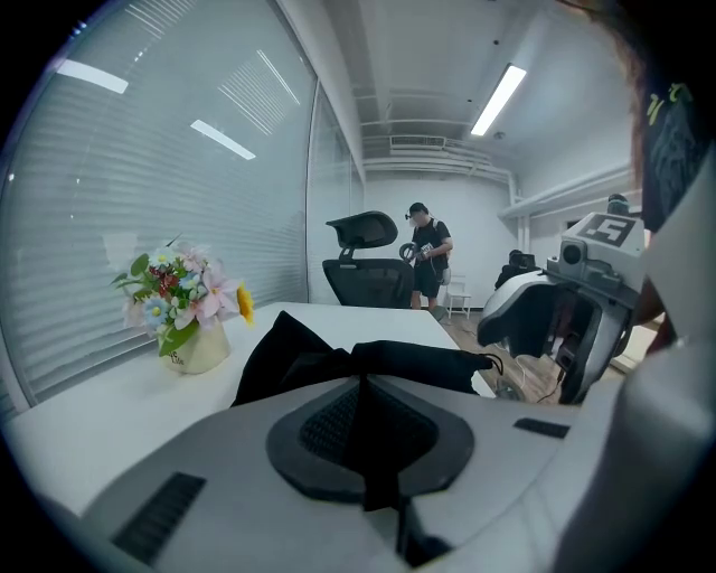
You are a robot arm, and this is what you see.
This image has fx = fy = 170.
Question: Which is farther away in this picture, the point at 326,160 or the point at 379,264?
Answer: point at 326,160

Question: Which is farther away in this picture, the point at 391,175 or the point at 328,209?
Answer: point at 391,175

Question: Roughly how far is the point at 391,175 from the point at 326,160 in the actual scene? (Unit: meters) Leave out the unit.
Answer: 2.26

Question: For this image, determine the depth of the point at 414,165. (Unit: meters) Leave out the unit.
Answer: 2.50

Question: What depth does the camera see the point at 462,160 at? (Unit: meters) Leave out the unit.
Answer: 2.25

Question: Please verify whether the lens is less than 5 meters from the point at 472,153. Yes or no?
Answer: yes

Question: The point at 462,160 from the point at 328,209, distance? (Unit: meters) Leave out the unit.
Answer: 2.79

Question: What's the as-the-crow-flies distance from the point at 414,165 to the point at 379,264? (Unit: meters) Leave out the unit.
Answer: 2.89

